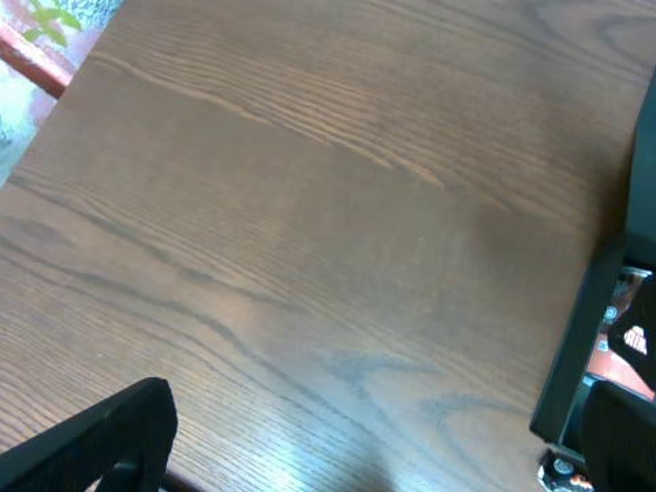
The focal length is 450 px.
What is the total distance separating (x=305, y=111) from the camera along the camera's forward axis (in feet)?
1.75

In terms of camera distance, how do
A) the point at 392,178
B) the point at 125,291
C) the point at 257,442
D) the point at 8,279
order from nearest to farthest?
1. the point at 257,442
2. the point at 392,178
3. the point at 125,291
4. the point at 8,279

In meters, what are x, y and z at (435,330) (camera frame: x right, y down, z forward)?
(0.108, 0.084, 0.437)

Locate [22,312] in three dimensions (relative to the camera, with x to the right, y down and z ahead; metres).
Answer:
(-0.351, 0.077, 0.546)

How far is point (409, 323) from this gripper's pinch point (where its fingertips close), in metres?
0.36

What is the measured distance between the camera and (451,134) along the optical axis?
0.49 m

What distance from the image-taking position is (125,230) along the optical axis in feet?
1.79

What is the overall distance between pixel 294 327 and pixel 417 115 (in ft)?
0.90

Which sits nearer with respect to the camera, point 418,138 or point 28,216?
point 418,138

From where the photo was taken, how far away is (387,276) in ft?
1.51

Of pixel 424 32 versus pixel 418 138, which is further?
pixel 424 32

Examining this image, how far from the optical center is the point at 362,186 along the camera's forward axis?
0.49m

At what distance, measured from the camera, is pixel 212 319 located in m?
0.49

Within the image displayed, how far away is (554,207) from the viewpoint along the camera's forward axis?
441 mm

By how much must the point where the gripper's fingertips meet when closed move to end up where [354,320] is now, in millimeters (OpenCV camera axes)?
(20, 43, 363)

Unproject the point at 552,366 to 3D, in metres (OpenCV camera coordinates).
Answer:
(0.215, 0.116, 0.403)

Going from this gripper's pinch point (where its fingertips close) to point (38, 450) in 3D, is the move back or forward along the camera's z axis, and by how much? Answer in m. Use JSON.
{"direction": "back", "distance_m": 0.027}

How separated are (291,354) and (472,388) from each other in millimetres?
184

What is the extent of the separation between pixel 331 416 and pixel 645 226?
33.6 centimetres

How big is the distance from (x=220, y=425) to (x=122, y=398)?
1.352ft

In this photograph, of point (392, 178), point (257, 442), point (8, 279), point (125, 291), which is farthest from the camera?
point (8, 279)

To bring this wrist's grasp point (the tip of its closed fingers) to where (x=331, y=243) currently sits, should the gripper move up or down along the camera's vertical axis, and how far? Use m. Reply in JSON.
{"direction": "up", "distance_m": 0.036}

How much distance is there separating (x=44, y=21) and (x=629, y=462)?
0.74m

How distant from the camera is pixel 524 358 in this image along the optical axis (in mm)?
412

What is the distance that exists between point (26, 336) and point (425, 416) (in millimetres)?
455

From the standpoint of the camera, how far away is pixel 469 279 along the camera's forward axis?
442 millimetres

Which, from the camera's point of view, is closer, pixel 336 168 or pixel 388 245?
pixel 388 245
